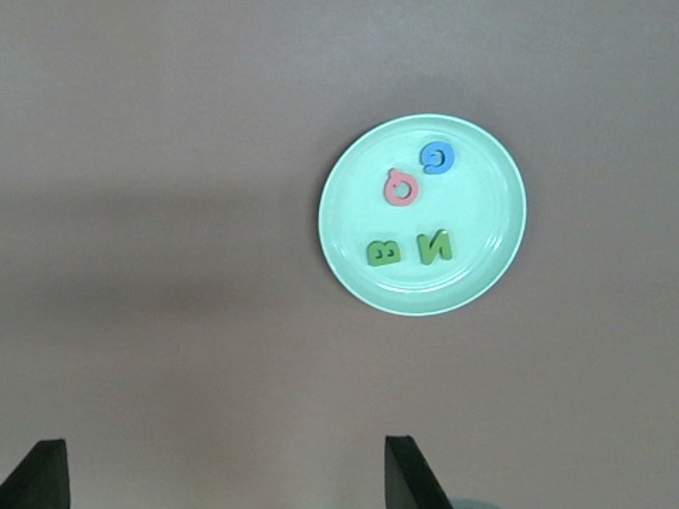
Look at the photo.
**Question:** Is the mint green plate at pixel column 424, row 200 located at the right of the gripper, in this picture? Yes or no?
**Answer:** yes

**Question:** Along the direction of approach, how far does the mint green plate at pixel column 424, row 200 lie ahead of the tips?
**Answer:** 0.384 m

